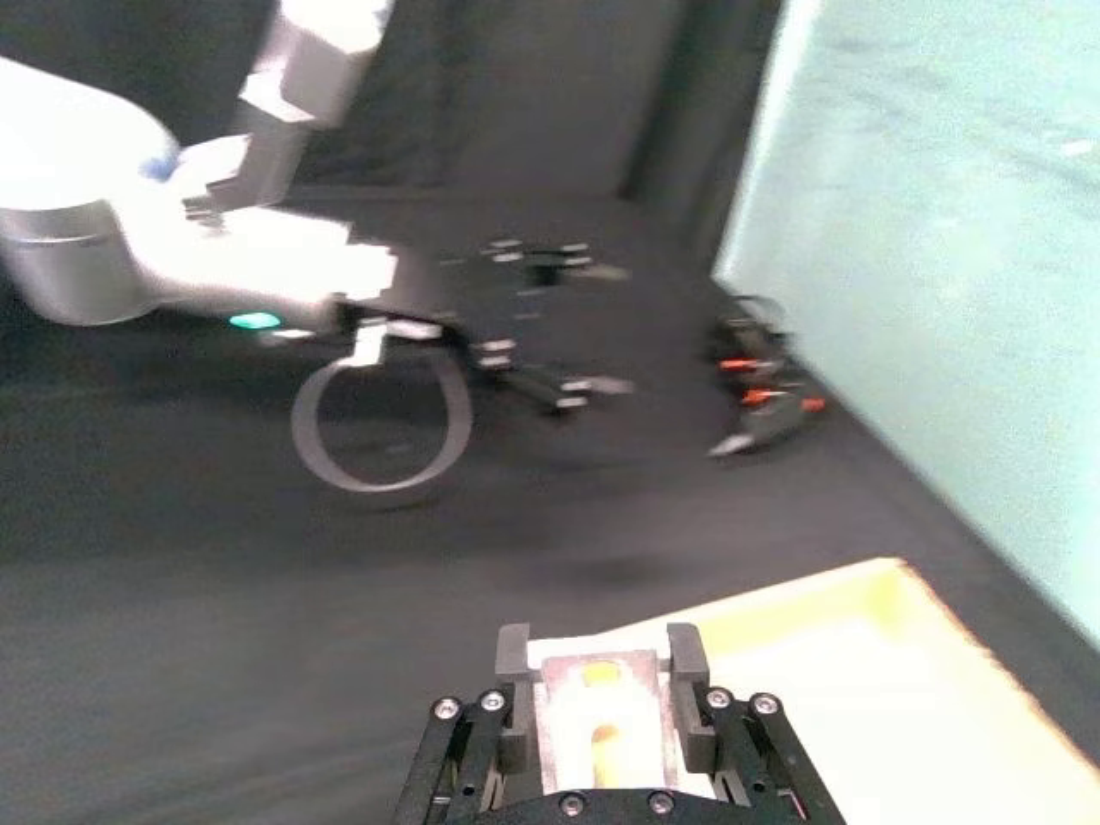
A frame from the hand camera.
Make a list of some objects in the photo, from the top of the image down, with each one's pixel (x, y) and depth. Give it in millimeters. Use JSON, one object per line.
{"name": "black orange clamp", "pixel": [776, 397], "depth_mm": 483}
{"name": "yellow tray", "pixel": [904, 717], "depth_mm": 329}

